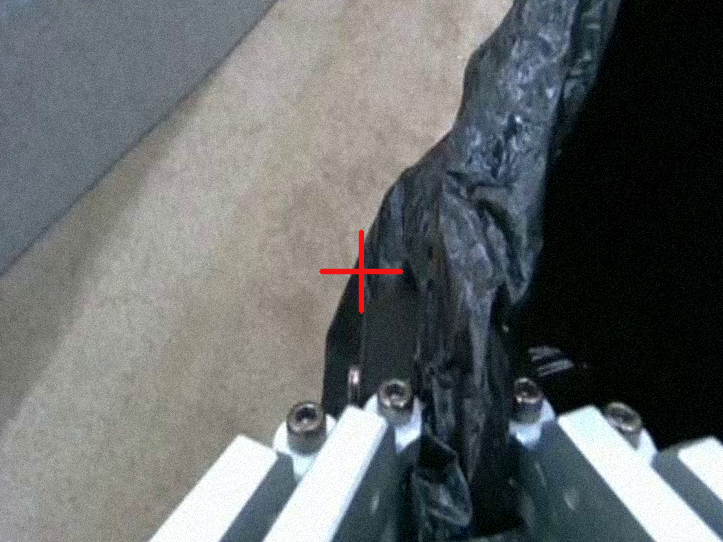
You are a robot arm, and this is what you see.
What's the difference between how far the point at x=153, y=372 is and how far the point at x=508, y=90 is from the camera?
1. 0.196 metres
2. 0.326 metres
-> 2.
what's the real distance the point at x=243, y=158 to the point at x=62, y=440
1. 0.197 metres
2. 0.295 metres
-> 2.
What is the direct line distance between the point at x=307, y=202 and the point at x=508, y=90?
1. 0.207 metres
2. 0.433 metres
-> 2.
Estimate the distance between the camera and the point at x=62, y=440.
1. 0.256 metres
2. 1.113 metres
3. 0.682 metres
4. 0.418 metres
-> 4.
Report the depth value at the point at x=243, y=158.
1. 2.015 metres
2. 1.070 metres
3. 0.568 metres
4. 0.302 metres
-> 3.
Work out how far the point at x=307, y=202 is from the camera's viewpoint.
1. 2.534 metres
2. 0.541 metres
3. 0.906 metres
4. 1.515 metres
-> 2.
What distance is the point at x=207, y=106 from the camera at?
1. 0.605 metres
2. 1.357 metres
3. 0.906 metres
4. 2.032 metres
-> 1.
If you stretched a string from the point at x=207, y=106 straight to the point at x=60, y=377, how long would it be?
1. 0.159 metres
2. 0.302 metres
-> 2.
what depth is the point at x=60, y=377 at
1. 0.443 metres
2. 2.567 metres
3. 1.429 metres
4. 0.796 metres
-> 1.
